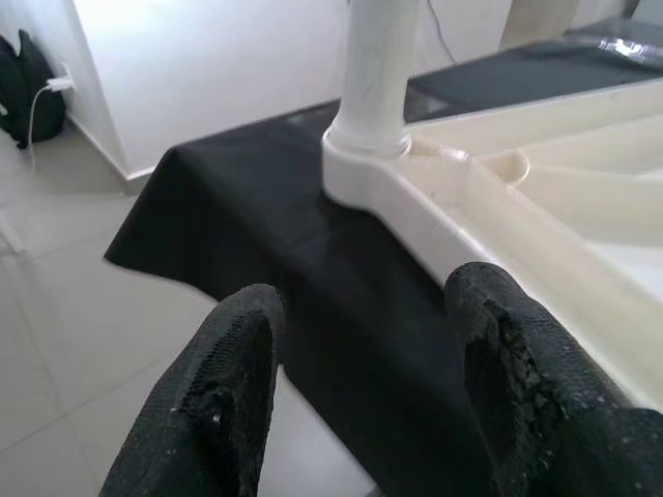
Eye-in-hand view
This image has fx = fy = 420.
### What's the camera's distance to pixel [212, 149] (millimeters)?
378 millimeters

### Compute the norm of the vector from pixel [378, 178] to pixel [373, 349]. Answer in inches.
5.0 inches

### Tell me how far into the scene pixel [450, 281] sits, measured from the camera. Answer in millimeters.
99 millimeters

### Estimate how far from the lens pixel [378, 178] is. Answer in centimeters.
30.5 centimeters

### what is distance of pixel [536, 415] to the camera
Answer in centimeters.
6.1 centimeters

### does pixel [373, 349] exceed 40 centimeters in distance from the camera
no

